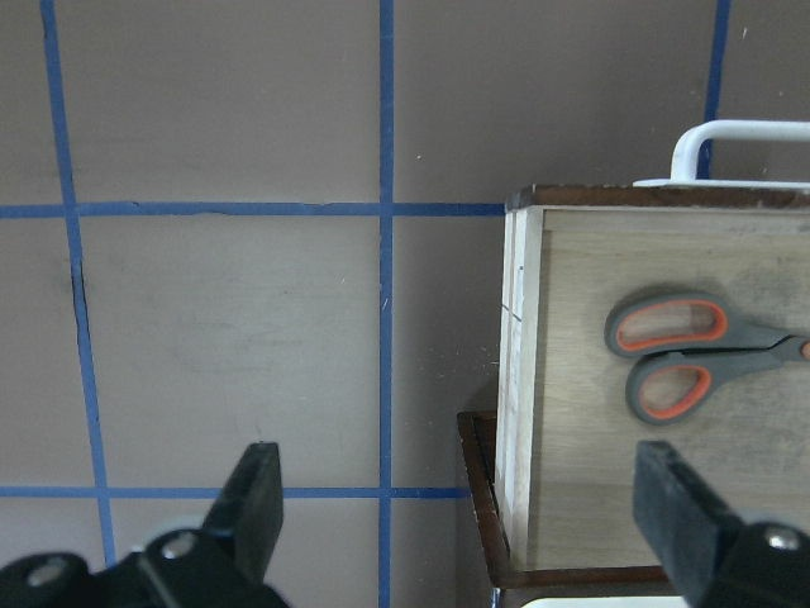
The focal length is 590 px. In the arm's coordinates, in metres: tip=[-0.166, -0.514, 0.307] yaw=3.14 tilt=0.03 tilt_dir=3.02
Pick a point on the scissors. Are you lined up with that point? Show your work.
Scissors: at (692, 345)
Going straight down, the gripper lands at: (427, 269)
Error right in the image ≈ 0.150 m
Error up in the image ≈ -0.028 m
Image right, in the arm's axes = (cos(yaw), sin(yaw)) = (cos(3.14), sin(3.14)) = (-1.000, 0.002)
Image up, in the arm's axes = (-sin(yaw), cos(yaw)) = (-0.002, -1.000)
Move = error right × image right + error up × image up = 0.150 × (-1.000, 0.002) + (-0.028) × (-0.002, -1.000) = (-0.150, 0.028) m
Target = tip + move = (-0.166, -0.514) + (-0.150, 0.028) = (-0.316, -0.486) m
Distance to move = √((-0.150)² + 0.028²) = 0.153 m
Lined up (within 0.02 m)? 0.153 ≥ 0.02, so no
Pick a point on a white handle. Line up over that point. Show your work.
White handle: at (718, 129)
Going straight down, the gripper lands at: (427, 269)
Error right in the image ≈ 0.144 m
Error up in the image ≈ 0.091 m
Image right, in the arm's axes = (cos(yaw), sin(yaw)) = (cos(3.14), sin(3.14)) = (-1.000, 0.002)
Image up, in the arm's axes = (-sin(yaw), cos(yaw)) = (-0.002, -1.000)
Move = error right × image right + error up × image up = 0.144 × (-1.000, 0.002) + 0.091 × (-0.002, -1.000) = (-0.144, -0.091) m
Target = tip + move = (-0.166, -0.514) + (-0.144, -0.091) = (-0.310, -0.605) m
Distance to move = √((-0.144)² + (-0.091)²) = 0.170 m
Lined up already (within 0.02 m)? 0.170 ≥ 0.02, so no
